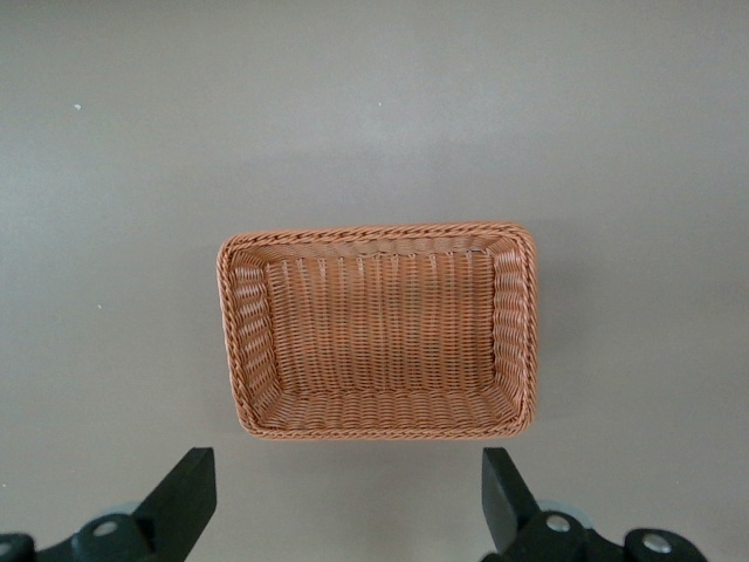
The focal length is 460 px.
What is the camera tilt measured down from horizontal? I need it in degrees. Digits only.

79

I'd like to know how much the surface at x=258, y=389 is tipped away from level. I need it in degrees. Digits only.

63

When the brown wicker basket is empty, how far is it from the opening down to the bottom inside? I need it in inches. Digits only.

2

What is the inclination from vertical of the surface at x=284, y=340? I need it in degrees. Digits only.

89

